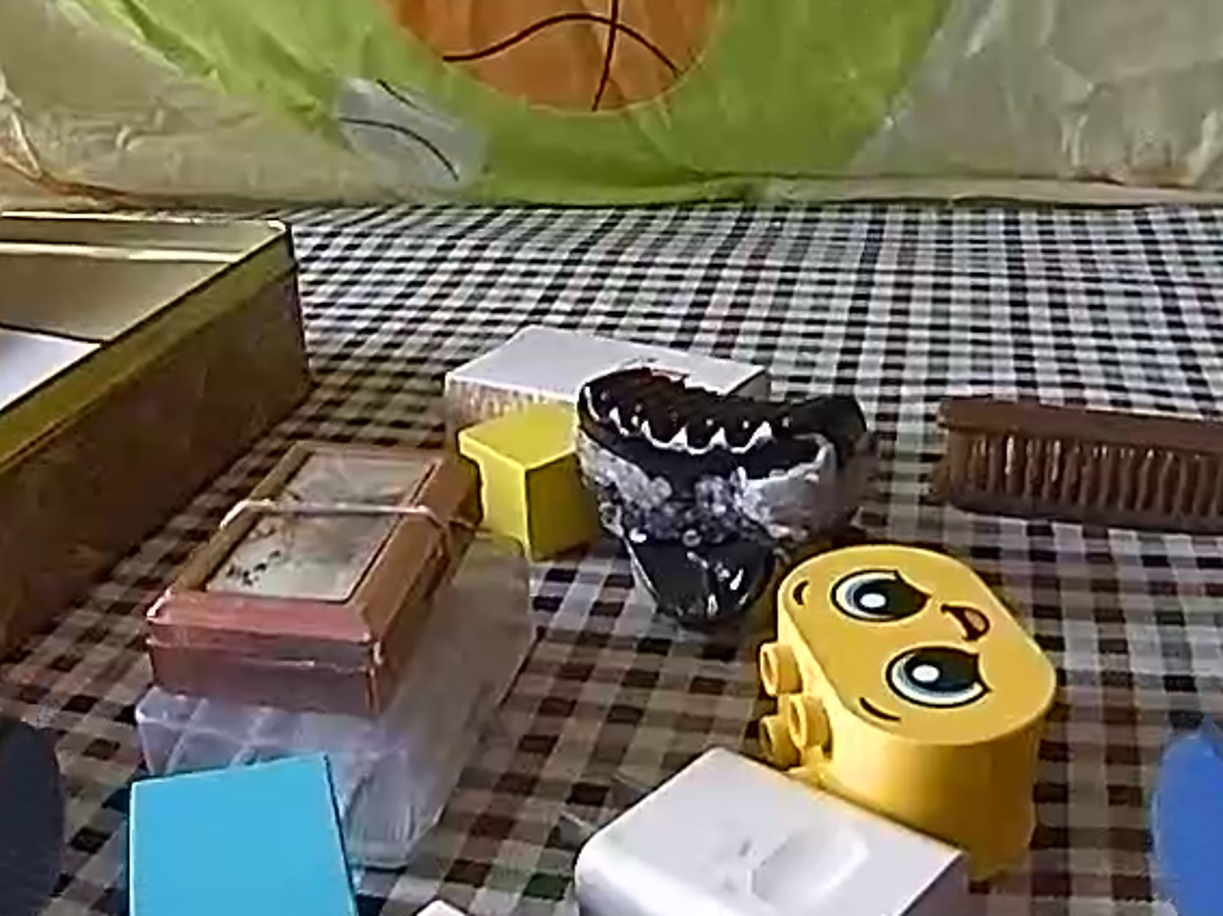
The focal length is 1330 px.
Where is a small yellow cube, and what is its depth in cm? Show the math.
Position in the image: (528, 478)
Edges: (509, 411), (542, 563)
Apparent size = √((542 - 509)² + (563 - 411)²) = 156 px
True size ≈ 3.7 cm
Depth = focal length · true size / apparent size = 1330 · 3.7 / 156 = 31.5 cm
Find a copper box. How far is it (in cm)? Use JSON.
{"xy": [301, 575], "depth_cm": 21.8}
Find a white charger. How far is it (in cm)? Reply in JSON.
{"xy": [765, 899], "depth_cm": 17.1}
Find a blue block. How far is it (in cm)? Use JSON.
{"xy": [240, 888], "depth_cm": 16.3}
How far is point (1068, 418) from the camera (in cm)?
30.6
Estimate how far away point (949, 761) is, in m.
0.19
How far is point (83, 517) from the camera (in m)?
0.29
